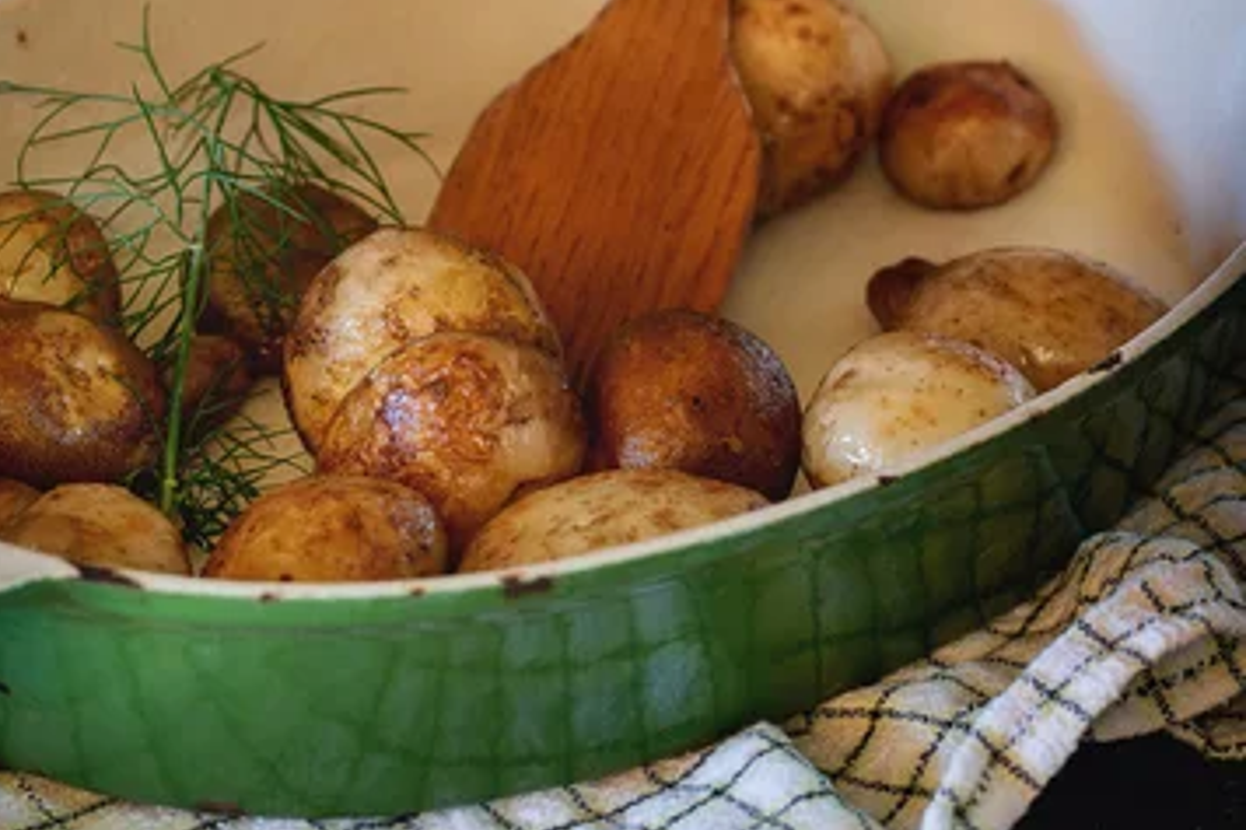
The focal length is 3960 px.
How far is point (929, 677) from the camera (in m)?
0.757
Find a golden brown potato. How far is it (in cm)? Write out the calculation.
Position in the image: (603, 516)
Edges: (470, 544), (757, 492)
Apparent size = sqrt((757 - 470)**2 + (544 - 492)**2) = 292 px
True size ~ 5.5 cm
Depth = focal length * true size / apparent size = 3960 * 5.5 / 292 = 74.6 cm
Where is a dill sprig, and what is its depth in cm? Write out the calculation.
Position in the image: (173, 208)
Edges: (145, 12), (208, 537)
Apparent size = sqrt((208 - 145)**2 + (537 - 12)**2) = 529 px
True size ~ 11.7 cm
Depth = focal length * true size / apparent size = 3960 * 11.7 / 529 = 87.6 cm
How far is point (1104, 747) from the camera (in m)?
0.755
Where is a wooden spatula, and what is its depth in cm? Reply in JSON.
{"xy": [656, 54], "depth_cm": 88.9}
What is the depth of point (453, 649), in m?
0.706
